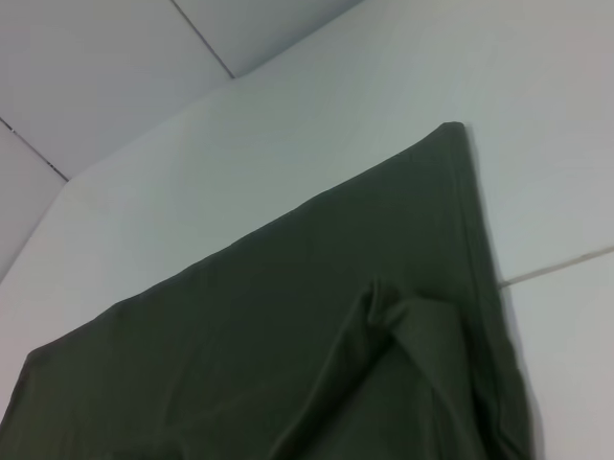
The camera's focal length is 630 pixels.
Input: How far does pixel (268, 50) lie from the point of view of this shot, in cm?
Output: 91.2 cm.
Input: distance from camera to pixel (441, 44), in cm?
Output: 62.0 cm.
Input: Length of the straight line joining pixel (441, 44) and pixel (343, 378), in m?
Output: 0.389 m.
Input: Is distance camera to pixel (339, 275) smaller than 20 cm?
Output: No.
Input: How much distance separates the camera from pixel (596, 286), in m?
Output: 0.324 m.
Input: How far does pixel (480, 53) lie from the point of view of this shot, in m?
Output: 0.562 m.
